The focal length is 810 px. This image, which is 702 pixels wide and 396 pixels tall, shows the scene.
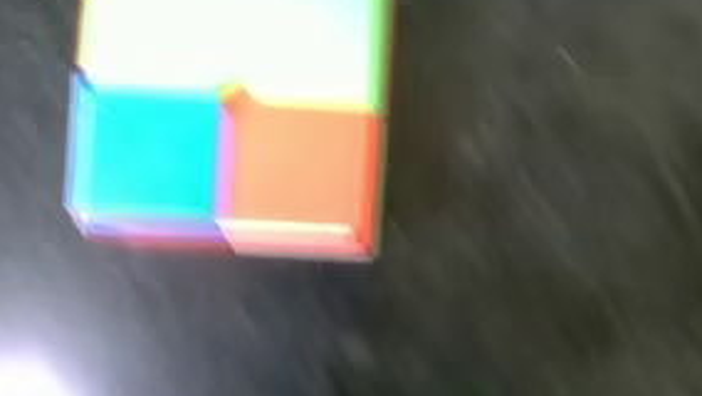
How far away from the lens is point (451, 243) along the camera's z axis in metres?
0.192

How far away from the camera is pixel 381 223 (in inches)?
7.54

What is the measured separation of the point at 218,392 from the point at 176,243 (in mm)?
35

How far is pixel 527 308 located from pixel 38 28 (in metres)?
0.130

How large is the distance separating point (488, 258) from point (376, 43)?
0.068m

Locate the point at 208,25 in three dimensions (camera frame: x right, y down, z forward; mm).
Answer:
(-24, -29, 144)

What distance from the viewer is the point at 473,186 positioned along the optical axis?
0.194m

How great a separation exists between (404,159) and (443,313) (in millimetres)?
38

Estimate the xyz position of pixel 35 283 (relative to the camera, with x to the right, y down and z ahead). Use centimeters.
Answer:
(-7.0, 1.9, 18.7)

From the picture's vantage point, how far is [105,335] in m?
0.186

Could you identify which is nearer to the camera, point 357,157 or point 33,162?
point 357,157

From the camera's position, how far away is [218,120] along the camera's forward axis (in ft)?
0.463

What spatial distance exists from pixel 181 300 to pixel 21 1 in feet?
0.252

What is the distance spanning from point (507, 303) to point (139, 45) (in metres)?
0.101

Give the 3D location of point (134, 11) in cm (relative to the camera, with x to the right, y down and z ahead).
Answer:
(-3.6, -3.1, 14.4)

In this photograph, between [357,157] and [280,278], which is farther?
[280,278]

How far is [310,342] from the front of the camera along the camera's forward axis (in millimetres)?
188

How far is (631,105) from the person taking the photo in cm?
19.8

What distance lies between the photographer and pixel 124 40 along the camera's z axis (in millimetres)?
143

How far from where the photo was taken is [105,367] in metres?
0.185

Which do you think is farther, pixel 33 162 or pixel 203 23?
pixel 33 162
